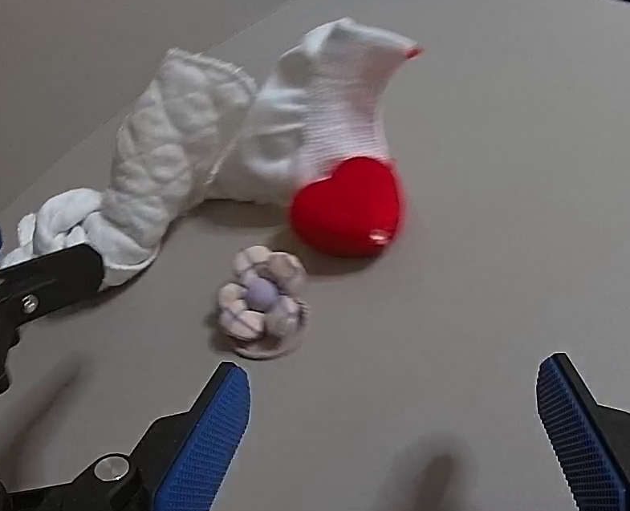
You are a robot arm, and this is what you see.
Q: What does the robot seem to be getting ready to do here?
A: It seems to be reaching with its open gripper towards the small items on the table.
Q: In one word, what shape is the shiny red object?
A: Heart
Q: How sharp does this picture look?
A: Somewhat soft and blurry
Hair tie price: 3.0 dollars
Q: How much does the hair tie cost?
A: 3.0 dollars
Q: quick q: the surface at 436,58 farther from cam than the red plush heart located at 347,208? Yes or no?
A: yes
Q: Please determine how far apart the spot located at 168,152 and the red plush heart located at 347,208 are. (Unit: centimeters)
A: 8.6 centimeters
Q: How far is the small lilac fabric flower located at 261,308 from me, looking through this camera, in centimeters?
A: 18.9 centimeters
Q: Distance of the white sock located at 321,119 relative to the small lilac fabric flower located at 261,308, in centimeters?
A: 8.2 centimeters
